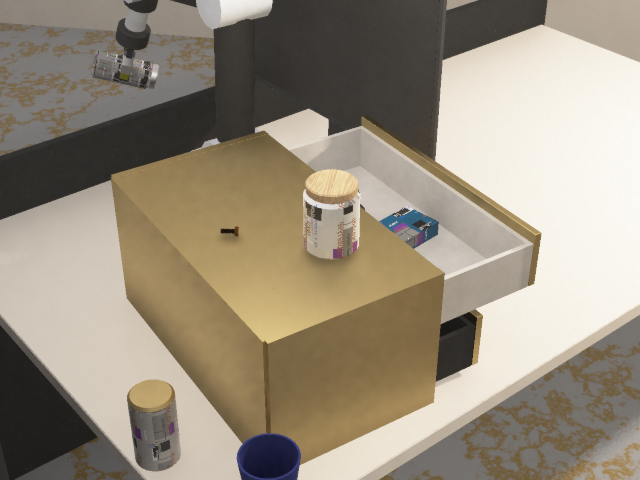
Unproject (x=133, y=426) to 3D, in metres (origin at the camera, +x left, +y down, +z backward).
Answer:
(0.258, 0.258, -1.408)

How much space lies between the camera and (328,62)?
2.021 m

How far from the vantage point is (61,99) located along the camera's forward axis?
394.4cm

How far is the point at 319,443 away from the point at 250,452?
0.132 m

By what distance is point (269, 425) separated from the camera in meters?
1.384

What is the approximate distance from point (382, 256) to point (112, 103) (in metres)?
2.665

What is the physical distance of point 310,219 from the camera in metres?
1.426

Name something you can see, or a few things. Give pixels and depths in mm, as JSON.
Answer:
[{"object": "can", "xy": [154, 425], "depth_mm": 1393}, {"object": "jar", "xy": [112, 69], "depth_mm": 2309}]

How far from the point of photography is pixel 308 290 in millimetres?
1395

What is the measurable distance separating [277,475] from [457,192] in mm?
567

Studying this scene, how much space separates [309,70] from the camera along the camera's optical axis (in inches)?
81.93

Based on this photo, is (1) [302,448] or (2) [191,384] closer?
(1) [302,448]

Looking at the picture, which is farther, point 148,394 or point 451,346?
point 451,346

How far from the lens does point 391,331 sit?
1426 millimetres

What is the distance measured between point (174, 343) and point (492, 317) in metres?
0.541

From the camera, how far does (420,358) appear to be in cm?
149.3

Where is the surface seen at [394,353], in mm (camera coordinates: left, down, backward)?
(-106, 162, -1453)

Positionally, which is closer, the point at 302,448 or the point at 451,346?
the point at 302,448
